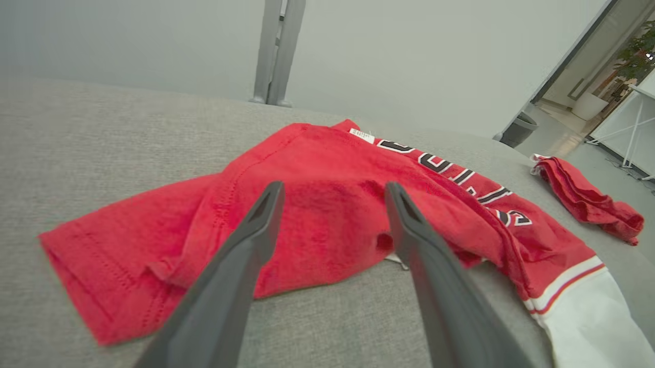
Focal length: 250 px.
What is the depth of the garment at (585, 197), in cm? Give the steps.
Physical span ≈ 5.3 cm
Edge pixels: (573, 215), (594, 186)
Span in pixels = √((594 - 573)² + (215 - 186)²) = 36 px
Depth = focal length × physical span / span in pixels = 250 × 5.3 / 36 = 36.8 cm
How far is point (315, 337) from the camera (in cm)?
13.8
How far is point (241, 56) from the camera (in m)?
0.54
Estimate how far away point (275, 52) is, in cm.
55.9
